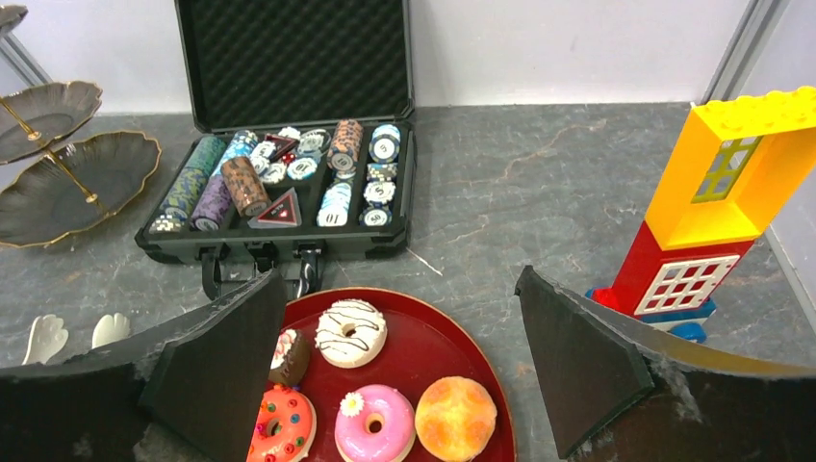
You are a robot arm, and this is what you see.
Q1. Suppose a bug flipped the camera feed horizontally. Would the orange sprinkled donut @ [287, 419] then show up to the left or right of the orange bun?
a) left b) right
A1. b

Q2. If this photo were mirrored horizontally, would the orange bun appear to the left or right of the orange sprinkled donut @ [287, 419]?
a) right b) left
A2. b

Q3. Zoomed in at the bottom of this image and scrolling up, which of the white donut @ [352, 331] or the orange bun comes into view first?
a) the white donut b) the orange bun
A3. b

Q4. Seen from the wrist camera, if a straight sideways move brings the gripper against the white donut @ [352, 331], which side of the white donut @ [352, 331], right or left, stays untouched?
a) left b) right
A4. a

